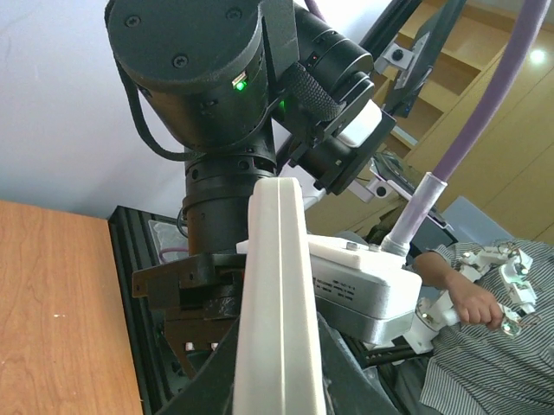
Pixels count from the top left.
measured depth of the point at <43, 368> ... 0.398 meters
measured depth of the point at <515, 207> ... 2.740 meters
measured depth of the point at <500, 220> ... 2.800 meters
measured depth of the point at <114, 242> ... 0.649 meters
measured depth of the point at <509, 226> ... 2.746 meters
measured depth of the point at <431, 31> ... 0.636 meters
